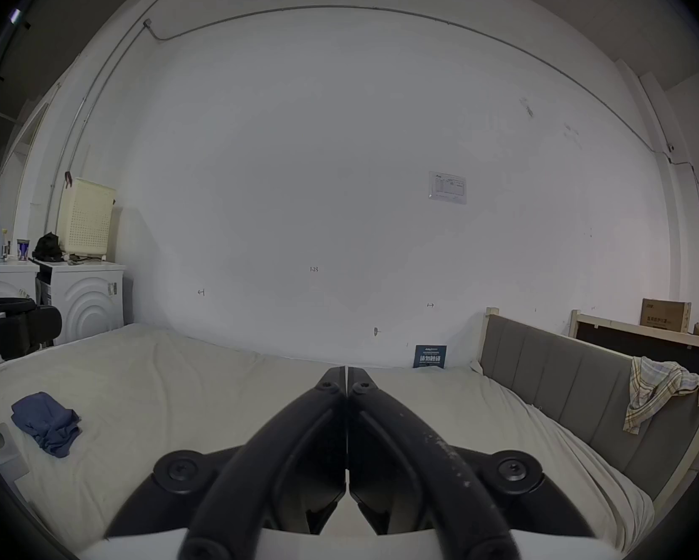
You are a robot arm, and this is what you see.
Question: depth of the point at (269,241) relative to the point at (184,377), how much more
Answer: The point at (269,241) is more remote from the camera than the point at (184,377) by 0.466 metres.

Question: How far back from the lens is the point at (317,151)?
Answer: The point at (317,151) lies at roughly 1.149 metres from the camera.

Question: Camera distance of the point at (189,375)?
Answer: The camera is separated from the point at (189,375) by 0.730 metres.

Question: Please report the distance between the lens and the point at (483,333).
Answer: The photo places the point at (483,333) at a depth of 1.115 metres.

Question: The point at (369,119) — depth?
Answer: The z-distance from the camera to the point at (369,119) is 1.140 metres.

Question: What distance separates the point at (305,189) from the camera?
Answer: From where the picture was taken, the point at (305,189) is about 1.160 metres away.

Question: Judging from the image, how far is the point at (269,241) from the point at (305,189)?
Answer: The actual distance between the point at (269,241) and the point at (305,189) is close to 0.325 metres.

